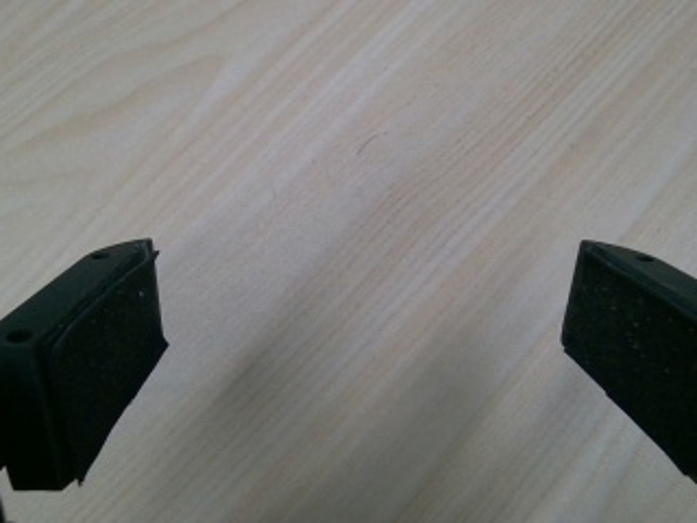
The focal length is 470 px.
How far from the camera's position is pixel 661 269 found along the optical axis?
0.083 m

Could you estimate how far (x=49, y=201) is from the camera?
14.0cm

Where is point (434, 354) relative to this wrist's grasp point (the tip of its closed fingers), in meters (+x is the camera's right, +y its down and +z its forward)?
(0.018, 0.017, 0.013)

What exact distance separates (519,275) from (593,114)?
6.1 cm

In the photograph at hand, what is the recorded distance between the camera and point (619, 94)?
0.154 m

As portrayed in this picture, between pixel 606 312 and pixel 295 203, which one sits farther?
pixel 295 203

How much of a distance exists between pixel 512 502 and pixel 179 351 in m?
0.092

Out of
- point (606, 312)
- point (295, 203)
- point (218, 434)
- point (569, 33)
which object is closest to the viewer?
point (606, 312)

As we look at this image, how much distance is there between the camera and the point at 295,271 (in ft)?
0.438

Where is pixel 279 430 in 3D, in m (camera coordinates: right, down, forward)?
(-0.018, 0.043, 0.120)

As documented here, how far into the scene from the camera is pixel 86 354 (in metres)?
0.069

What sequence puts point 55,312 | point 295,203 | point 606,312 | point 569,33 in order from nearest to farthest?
point 55,312
point 606,312
point 295,203
point 569,33

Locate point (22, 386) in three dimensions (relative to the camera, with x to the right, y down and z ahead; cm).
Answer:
(-4.3, 1.7, 6.1)

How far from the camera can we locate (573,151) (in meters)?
0.147

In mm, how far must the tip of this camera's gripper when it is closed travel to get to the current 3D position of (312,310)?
23

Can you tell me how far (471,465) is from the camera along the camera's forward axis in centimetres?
11.8

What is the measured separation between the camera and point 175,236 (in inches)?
5.38

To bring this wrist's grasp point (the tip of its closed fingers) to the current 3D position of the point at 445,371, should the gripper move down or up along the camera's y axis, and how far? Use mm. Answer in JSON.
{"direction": "down", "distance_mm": 21}

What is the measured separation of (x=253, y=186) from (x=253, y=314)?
40 mm

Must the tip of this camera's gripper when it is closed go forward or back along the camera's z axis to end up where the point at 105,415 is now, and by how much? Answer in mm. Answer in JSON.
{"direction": "back", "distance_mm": 38}

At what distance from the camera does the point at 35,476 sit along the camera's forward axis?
6.5 centimetres

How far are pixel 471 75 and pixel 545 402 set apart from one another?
4.07 inches

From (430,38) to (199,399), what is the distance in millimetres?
136

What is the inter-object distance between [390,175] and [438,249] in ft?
0.089

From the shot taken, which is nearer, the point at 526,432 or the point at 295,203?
the point at 526,432

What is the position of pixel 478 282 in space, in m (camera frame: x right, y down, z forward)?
(0.036, 0.006, 0.133)

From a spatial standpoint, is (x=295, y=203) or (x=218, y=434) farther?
(x=295, y=203)
